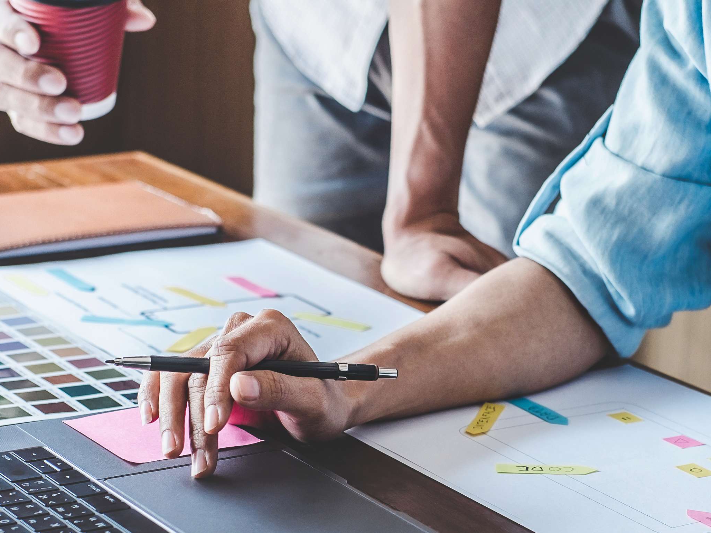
How far back from the lens is the black pen? Roughly is fine.
Roughly 86 cm from the viewpoint.

wondering how long the black pen is
Roughly is fine.
It's about 13 cm long.

What's the span of the yellow sticky note near x=542, y=468 along its longest direction? Roughly is fine.
I'd guess 5 cm.

If I'm looking through this camera, how far away is the orange notebook cover? Roughly is fine.
Somewhere near 118 cm.

I'd like the distance from the camera to the pink sticky note near x=144, y=436. Roughly is fine.
I'd estimate 85 cm.

How far is the yellow sticky note near x=542, y=468 from where the picture was taken? Roughly is fine.
Close to 85 cm.

